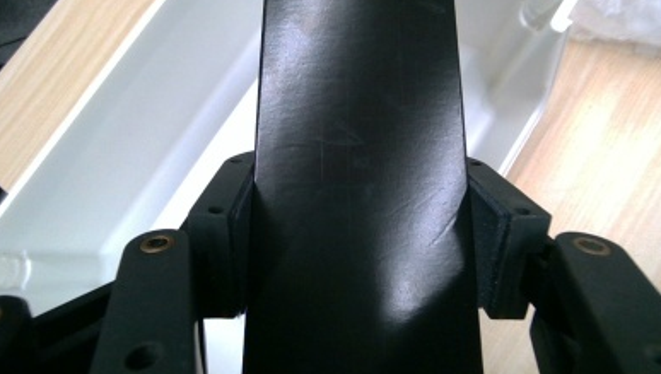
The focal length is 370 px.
Q: what is distance of the point at <94, 320> to the camera
[A] 0.102 metres
[B] 0.069 metres
[C] 0.047 metres
[D] 0.032 metres
A: B
Q: Which of the tray wall at <509, 86> and the point at <434, 33> is the camera farther from?
[A] the tray wall at <509, 86>
[B] the point at <434, 33>
A: A
Q: dist the tray wall at <509, 86> to the black box at <357, 147>?
[A] 0.311 metres
[B] 0.171 metres
A: B
Q: What's the distance from my viewpoint to the black box at <357, 147>?
[A] 0.184 metres
[B] 0.094 metres
A: B
Q: I'd like the distance from the camera to the point at <197, 70>.
[A] 0.173 metres
[B] 0.251 metres
A: B
